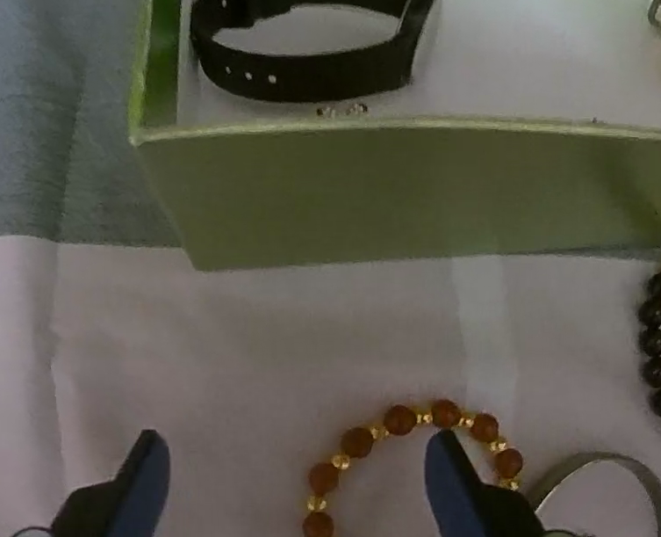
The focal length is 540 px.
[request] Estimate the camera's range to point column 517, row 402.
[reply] 145mm or so.
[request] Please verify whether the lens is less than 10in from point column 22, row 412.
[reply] yes
